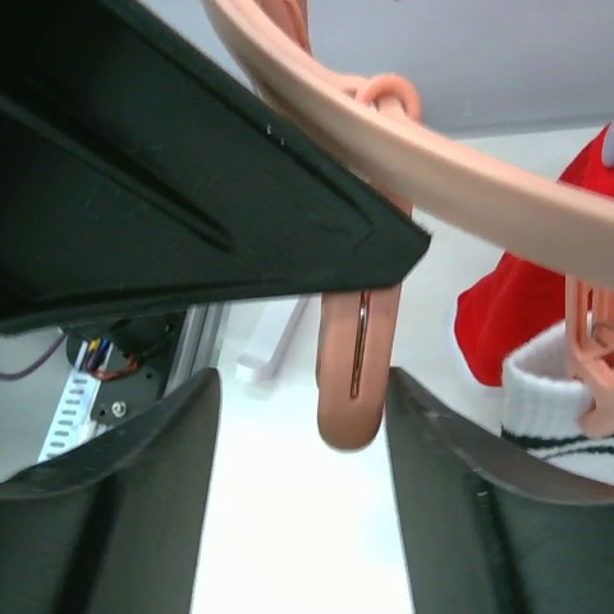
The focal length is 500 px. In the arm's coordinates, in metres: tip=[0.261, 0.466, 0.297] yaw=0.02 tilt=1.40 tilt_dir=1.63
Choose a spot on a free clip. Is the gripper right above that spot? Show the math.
Free clip: at (356, 371)
Spot straight below the gripper: (302, 379)
Offset right in the image: about 0.022 m
Offset up in the image: about -0.016 m
Image right, in the arm's axes = (cos(yaw), sin(yaw)) = (cos(0.02), sin(0.02)) = (1.000, 0.020)
Image up, in the arm's axes = (-sin(yaw), cos(yaw)) = (-0.020, 1.000)
Move = offset right * image right + offset up * image up = 0.022 * (1.000, 0.020) + (-0.016) * (-0.020, 1.000) = (0.022, -0.016) m
Goal = tip + move = (0.261, 0.466) + (0.022, -0.016) = (0.283, 0.450) m
Length of the move = sqrt(0.022^2 + (-0.016)^2) = 0.027 m
Lined up (within 0.02 m)? 0.027 >= 0.02, so no
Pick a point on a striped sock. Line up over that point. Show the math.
Striped sock: at (571, 409)
Spot straight below the gripper: (302, 379)
Offset right in the image: about 0.075 m
Offset up in the image: about -0.011 m
Image right, in the arm's axes = (cos(yaw), sin(yaw)) = (cos(0.02), sin(0.02)) = (1.000, 0.020)
Image up, in the arm's axes = (-sin(yaw), cos(yaw)) = (-0.020, 1.000)
Move = offset right * image right + offset up * image up = 0.075 * (1.000, 0.020) + (-0.011) * (-0.020, 1.000) = (0.075, -0.009) m
Goal = tip + move = (0.261, 0.466) + (0.075, -0.009) = (0.336, 0.457) m
Length of the move = sqrt(0.075^2 + (-0.009)^2) = 0.076 m
Lined up before the move (within 0.02 m)? 0.076 >= 0.02, so no
